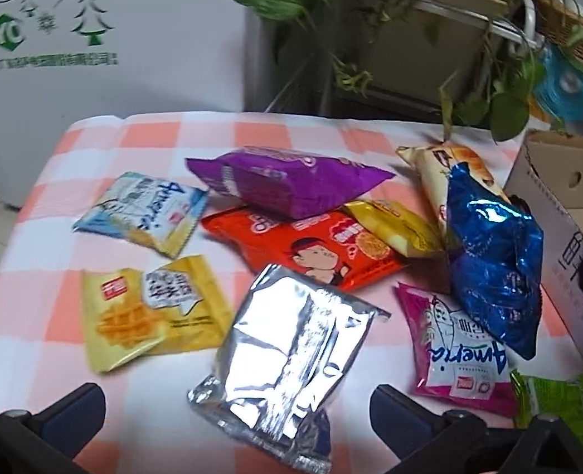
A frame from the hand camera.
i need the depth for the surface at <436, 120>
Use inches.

25.3 in.

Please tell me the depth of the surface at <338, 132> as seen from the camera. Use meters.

0.429 m.

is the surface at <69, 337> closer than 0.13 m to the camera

No.

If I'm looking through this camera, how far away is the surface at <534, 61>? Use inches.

13.9 in.

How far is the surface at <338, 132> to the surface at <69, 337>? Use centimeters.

32.9 cm.

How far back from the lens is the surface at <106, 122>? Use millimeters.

406 mm.

